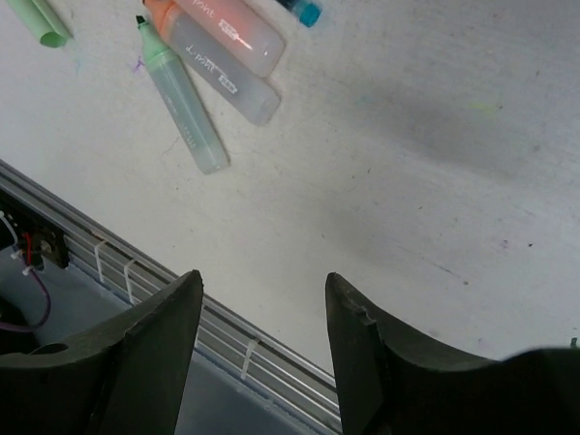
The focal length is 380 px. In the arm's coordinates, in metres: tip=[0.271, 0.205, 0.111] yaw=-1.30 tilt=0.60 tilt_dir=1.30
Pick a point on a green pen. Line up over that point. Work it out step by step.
Green pen: pixel (164, 65)
Going straight down, the gripper lands at: (356, 184)
Offset right in the picture ≈ -0.125 m
Offset up in the picture ≈ 0.055 m
Picture right, in the arm's axes = (cos(yaw), sin(yaw)) = (cos(-1.30), sin(-1.30)) = (0.267, -0.964)
Picture up, in the arm's axes = (-sin(yaw), cos(yaw)) = (0.964, 0.267)
Move = offset right × picture right + offset up × picture up = -0.125 × (0.267, -0.964) + 0.055 × (0.964, 0.267) = (0.020, 0.135) m
New position = tip + move = (0.271, 0.205) + (0.020, 0.135) = (0.291, 0.340) m
Distance to move = √(0.020² + 0.135²) = 0.136 m
Lined up before moving (within 0.02 m)? 0.136 ≥ 0.02, so no
